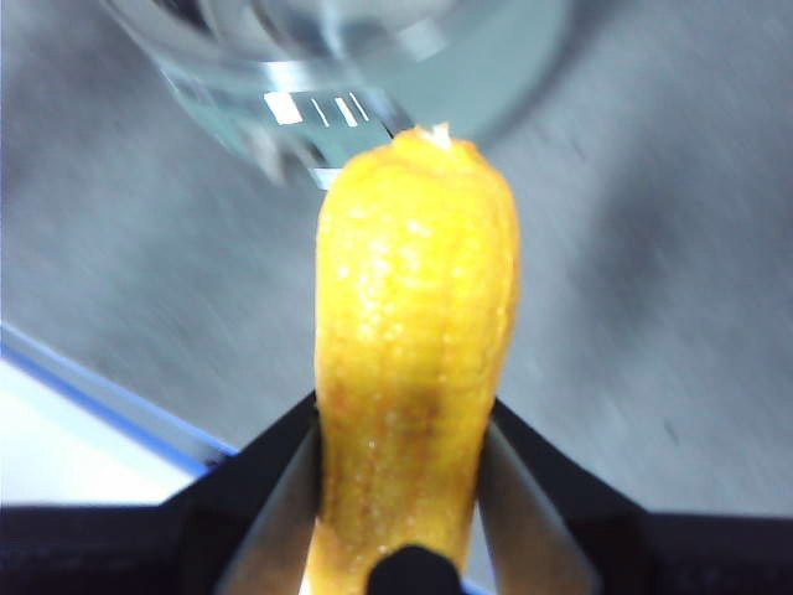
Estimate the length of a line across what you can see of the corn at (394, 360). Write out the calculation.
Real span ≈ 3.5 cm
Endpoints: (314, 358), (500, 364)
Span in pixels = sqrt((500 - 314)^2 + (364 - 358)^2) = 186 px
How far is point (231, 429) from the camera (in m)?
0.352
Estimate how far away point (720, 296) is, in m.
0.316
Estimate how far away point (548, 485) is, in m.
0.088
